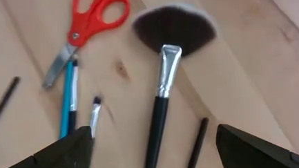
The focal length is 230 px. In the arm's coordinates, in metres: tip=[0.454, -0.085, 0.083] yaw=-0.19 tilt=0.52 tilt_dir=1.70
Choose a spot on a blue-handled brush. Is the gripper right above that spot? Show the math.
Blue-handled brush: at (65, 101)
Going straight down, the gripper lands at: (168, 135)
Error right in the picture ≈ -0.092 m
Error up in the picture ≈ 0.030 m
Picture right, in the arm's axes = (cos(yaw), sin(yaw)) = (cos(-0.19), sin(-0.19)) = (0.982, -0.189)
Picture up, in the arm's axes = (-sin(yaw), cos(yaw)) = (0.189, 0.982)
Move = error right × picture right + error up × picture up = -0.092 × (0.982, -0.189) + 0.030 × (0.189, 0.982) = (-0.085, 0.047) m
Goal = tip + move = (0.454, -0.085) + (-0.085, 0.047) = (0.369, -0.038) m
Length of the move = √((-0.085)² + 0.047²) = 0.097 m
Lined up (within 0.02 m)? 0.097 ≥ 0.02, so no
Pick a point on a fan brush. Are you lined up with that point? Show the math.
Fan brush: at (161, 80)
Going straight down, the gripper lands at: (168, 135)
Error right in the picture ≈ -0.005 m
Error up in the picture ≈ 0.047 m
Picture right, in the arm's axes = (cos(yaw), sin(yaw)) = (cos(-0.19), sin(-0.19)) = (0.982, -0.189)
Picture up, in the arm's axes = (-sin(yaw), cos(yaw)) = (0.189, 0.982)
Move = error right × picture right + error up × picture up = -0.005 × (0.982, -0.189) + 0.047 × (0.189, 0.982) = (0.004, 0.047) m
Goal = tip + move = (0.454, -0.085) + (0.004, 0.047) = (0.458, -0.038) m
Length of the move = √(0.004² + 0.047²) = 0.047 m
Lined up (within 0.02 m)? 0.047 ≥ 0.02, so no
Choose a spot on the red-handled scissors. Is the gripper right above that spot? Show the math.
Red-handled scissors: at (91, 18)
Going straight down, the gripper lands at: (168, 135)
Error right in the picture ≈ -0.070 m
Error up in the picture ≈ 0.108 m
Picture right, in the arm's axes = (cos(yaw), sin(yaw)) = (cos(-0.19), sin(-0.19)) = (0.982, -0.189)
Picture up, in the arm's axes = (-sin(yaw), cos(yaw)) = (0.189, 0.982)
Move = error right × picture right + error up × picture up = -0.070 × (0.982, -0.189) + 0.108 × (0.189, 0.982) = (-0.048, 0.119) m
Goal = tip + move = (0.454, -0.085) + (-0.048, 0.119) = (0.406, 0.034) m
Length of the move = √((-0.048)² + 0.119²) = 0.128 m
Lined up (within 0.02 m)? 0.128 ≥ 0.02, so no
